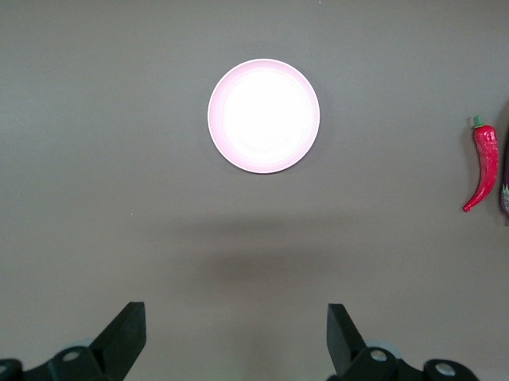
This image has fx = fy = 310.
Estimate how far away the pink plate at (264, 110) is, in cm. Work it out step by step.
Real span ≈ 19.6 cm
Edge pixels: (264, 59), (264, 172)
Apparent span = 172 - 59 = 113 px
Distance = focal length × real span / apparent span = 310 × 19.6 / 113 = 53.8 cm
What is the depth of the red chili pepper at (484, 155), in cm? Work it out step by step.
Real span ≈ 14.3 cm
Edge pixels: (478, 203), (488, 125)
Apparent span = √((488 - 478)² + (203 - 125)²) = 79 px
Distance = focal length × real span / apparent span = 310 × 14.3 / 79 = 56.1 cm
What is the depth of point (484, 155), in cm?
55.3
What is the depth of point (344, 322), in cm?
12.8
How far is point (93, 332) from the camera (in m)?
0.635
